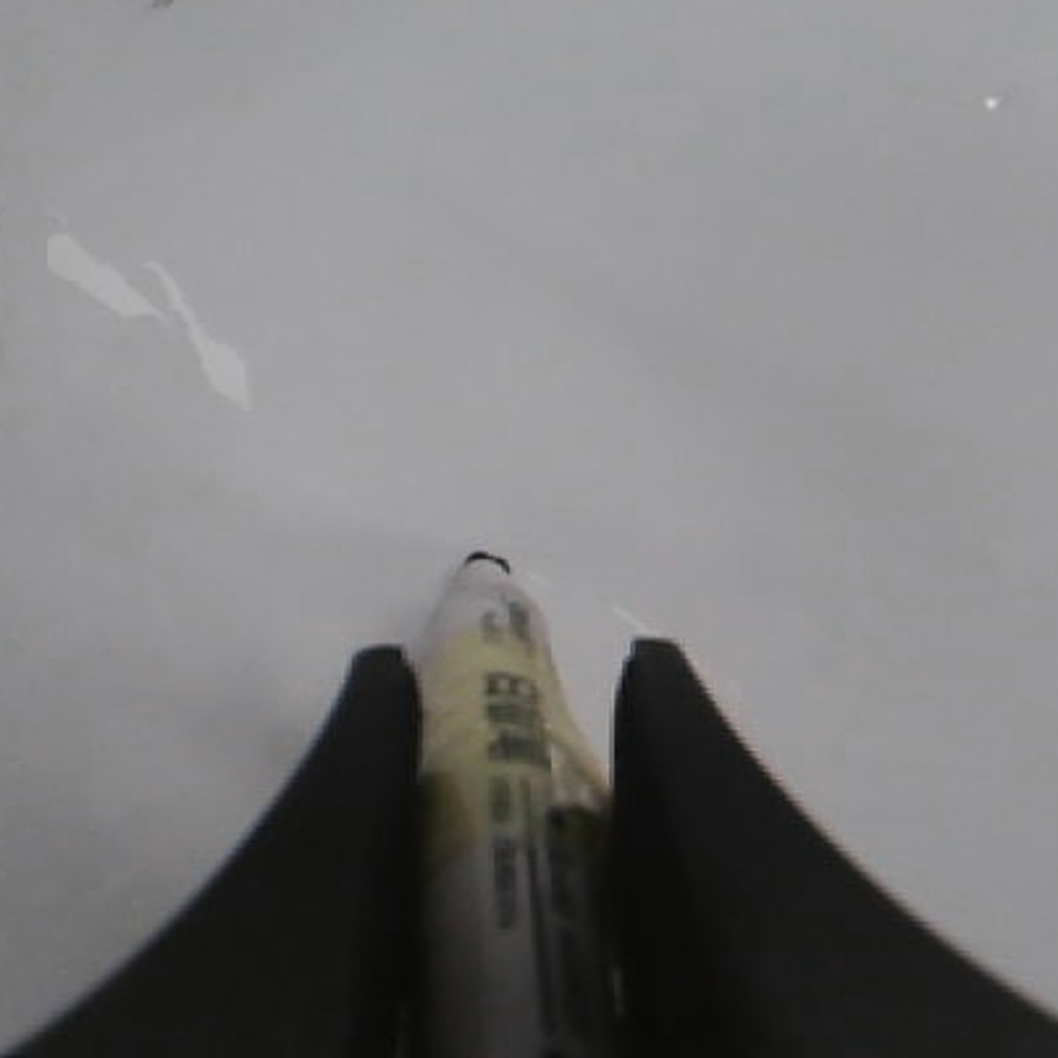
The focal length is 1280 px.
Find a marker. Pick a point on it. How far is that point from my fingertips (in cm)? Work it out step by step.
Where the fingertips would meet: at (528, 748), depth ≈ 11.7 cm
Marker: at (518, 985), depth ≈ 7.7 cm
Forward = object depth - fingertip depth = 7.7 - 11.7 = -4.0 cm
Right of the fingertips ≈ -0.1 cm
Down from the fingertips ≈ 0.3 cm
Distance = √(forward² + right² + down²) = √((-4.0)² + (-0.1)² + 0.3²) = 4.0 cm
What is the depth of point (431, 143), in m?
0.20
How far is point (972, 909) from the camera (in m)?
0.16
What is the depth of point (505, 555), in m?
0.19
